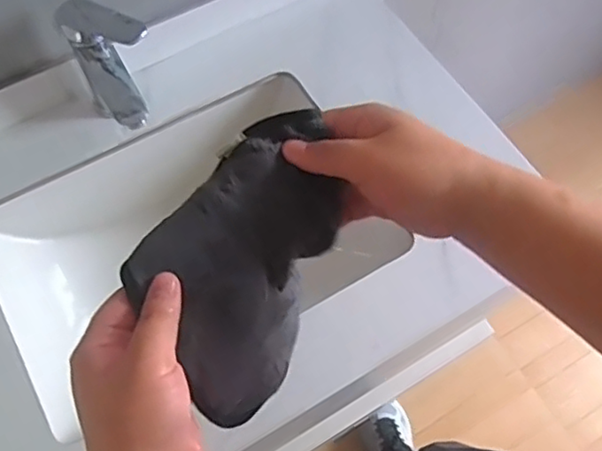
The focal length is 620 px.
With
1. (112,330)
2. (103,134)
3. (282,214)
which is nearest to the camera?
(112,330)

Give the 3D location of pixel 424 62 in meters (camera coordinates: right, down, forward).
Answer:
(0.157, -0.208, 0.787)

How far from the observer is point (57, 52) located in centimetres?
70.2

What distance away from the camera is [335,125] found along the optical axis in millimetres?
384

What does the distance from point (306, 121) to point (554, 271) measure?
176 millimetres

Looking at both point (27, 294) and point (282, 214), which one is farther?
point (27, 294)

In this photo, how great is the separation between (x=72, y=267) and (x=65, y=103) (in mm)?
204

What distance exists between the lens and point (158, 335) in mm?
343

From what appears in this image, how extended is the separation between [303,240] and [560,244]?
0.154m

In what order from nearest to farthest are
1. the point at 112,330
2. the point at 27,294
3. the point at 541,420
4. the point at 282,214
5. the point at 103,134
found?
1. the point at 112,330
2. the point at 282,214
3. the point at 27,294
4. the point at 103,134
5. the point at 541,420

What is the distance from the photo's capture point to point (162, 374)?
33.3 cm

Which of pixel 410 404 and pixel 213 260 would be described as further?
pixel 410 404

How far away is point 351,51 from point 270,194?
453mm

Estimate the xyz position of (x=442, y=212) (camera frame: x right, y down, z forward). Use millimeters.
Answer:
(84, -8, 369)

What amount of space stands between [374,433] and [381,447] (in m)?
0.028

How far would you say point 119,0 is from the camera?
684 mm

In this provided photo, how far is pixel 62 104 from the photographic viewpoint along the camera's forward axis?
762mm

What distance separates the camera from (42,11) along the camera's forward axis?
66.6 centimetres

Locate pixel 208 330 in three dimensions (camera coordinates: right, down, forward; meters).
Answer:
(-0.055, 0.063, 0.370)

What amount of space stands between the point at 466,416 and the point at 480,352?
5.86 inches

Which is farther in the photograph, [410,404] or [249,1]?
[410,404]

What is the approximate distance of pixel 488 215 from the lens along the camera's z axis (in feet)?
1.188

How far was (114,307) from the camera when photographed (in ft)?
1.185
